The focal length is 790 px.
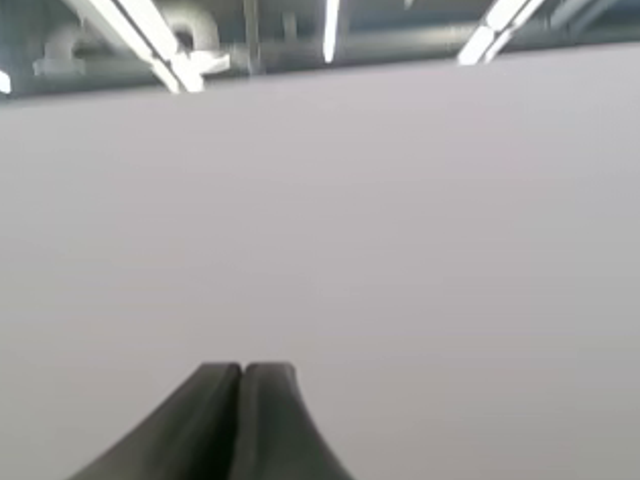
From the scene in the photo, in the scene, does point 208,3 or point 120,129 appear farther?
point 208,3

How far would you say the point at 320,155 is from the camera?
486 mm

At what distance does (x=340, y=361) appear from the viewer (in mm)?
491

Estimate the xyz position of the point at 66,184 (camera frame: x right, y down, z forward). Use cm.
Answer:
(-15.8, -3.5, 49.3)

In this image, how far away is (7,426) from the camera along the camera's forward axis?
1.634 ft

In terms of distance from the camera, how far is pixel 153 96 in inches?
19.17

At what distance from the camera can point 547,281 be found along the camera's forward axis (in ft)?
1.60

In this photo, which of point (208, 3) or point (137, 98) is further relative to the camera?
point (208, 3)

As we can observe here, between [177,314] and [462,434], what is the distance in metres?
0.19

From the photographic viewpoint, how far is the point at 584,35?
14.854ft

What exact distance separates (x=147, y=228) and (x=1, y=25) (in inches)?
175.53

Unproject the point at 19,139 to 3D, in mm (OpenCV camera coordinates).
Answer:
(-188, -63, 492)

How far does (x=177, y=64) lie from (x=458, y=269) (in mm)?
4031

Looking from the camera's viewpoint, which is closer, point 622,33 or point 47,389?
point 47,389

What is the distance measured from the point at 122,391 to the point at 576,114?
12.91 inches

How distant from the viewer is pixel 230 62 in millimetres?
4648

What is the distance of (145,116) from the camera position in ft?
1.60

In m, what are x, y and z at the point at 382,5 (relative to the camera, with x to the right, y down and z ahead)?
(0.367, -1.373, 4.555)

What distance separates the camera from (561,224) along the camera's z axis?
0.49 meters

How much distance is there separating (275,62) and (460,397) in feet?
14.20

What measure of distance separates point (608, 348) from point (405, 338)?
126 millimetres
